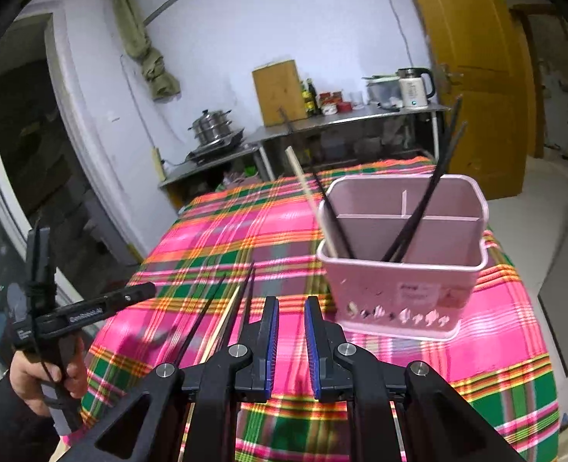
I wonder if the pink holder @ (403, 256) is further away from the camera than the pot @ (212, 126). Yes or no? no
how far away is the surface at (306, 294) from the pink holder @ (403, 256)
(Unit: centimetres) About 15.4 centimetres apart.
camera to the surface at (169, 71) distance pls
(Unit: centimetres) Its depth is about 137.3 centimetres.
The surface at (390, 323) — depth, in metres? 0.215 metres.
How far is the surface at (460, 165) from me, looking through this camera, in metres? Close to 1.184 metres.
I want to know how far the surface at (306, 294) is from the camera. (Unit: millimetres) The depth is 309 millimetres.
